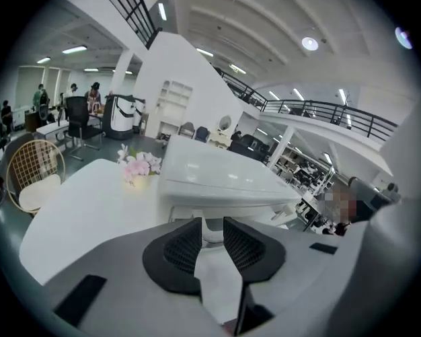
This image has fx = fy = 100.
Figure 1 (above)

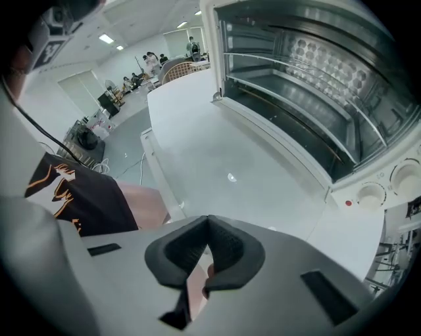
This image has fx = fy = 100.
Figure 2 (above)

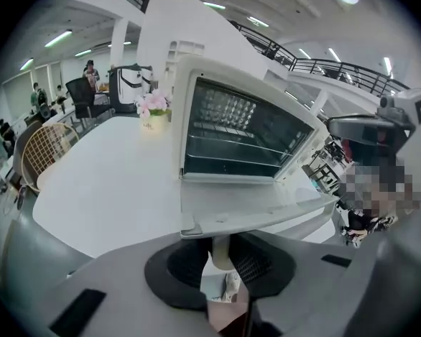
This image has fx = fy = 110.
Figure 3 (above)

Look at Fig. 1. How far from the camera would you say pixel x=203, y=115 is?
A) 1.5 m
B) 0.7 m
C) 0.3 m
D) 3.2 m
D) 3.2 m
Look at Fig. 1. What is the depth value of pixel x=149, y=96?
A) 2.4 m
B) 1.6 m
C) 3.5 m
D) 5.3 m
A) 2.4 m
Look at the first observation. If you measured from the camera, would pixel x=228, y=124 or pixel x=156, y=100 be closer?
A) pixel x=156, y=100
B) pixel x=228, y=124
A) pixel x=156, y=100
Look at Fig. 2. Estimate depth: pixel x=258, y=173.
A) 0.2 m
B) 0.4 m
A) 0.2 m
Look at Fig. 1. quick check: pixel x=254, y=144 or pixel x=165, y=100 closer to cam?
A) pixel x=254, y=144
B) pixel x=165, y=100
A) pixel x=254, y=144
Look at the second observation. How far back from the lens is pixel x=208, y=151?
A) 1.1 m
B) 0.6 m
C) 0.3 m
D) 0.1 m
C) 0.3 m
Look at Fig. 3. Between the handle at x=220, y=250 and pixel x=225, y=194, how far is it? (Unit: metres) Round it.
0.2 m
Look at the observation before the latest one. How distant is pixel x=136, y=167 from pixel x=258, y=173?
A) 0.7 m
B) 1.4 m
B) 1.4 m
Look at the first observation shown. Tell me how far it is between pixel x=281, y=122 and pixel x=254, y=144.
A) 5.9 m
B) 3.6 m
B) 3.6 m
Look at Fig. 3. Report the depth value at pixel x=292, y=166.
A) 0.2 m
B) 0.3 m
B) 0.3 m
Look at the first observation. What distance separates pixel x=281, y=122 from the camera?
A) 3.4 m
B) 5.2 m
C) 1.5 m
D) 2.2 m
A) 3.4 m
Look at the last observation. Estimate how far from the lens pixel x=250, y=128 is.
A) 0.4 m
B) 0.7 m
A) 0.4 m
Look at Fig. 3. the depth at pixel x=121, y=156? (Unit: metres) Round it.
0.3 m
